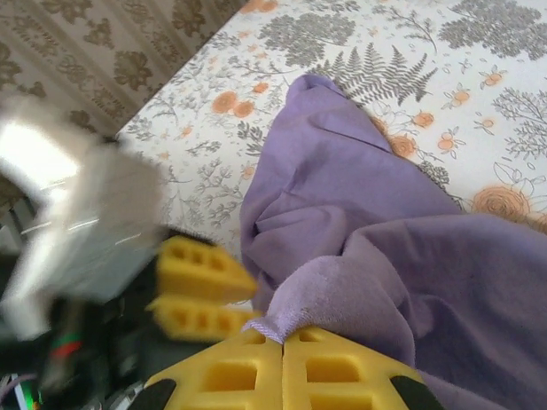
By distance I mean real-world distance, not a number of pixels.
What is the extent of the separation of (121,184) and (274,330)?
0.070 metres

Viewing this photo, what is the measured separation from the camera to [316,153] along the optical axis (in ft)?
1.069

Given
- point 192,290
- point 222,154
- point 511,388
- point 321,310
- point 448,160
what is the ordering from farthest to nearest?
1. point 222,154
2. point 448,160
3. point 511,388
4. point 192,290
5. point 321,310

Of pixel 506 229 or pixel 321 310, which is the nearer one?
pixel 321 310

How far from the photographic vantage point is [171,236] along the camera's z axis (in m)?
0.191

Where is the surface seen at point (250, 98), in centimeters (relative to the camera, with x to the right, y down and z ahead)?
(-3.1, -14.4, 47.0)

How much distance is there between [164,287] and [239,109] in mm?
336

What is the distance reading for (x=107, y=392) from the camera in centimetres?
15.6

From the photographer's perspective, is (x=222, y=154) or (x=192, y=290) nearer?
(x=192, y=290)

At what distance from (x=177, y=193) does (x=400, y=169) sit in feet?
0.876

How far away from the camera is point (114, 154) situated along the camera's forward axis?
0.119m

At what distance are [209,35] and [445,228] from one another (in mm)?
590

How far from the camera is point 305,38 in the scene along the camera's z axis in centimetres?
48.5

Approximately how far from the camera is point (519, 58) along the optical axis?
0.341m

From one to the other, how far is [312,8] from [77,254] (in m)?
0.519

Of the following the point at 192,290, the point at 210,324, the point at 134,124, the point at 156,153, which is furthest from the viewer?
the point at 134,124

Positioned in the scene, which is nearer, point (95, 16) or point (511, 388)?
point (511, 388)

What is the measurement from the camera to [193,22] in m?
0.630

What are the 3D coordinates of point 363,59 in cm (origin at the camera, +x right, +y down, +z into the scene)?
(11.0, -17.8, 42.3)

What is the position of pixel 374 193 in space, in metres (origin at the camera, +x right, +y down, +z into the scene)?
(0.094, -0.011, 0.320)

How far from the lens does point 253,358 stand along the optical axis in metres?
0.071

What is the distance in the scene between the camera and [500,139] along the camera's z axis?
31.1 centimetres

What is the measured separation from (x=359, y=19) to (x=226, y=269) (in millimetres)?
412
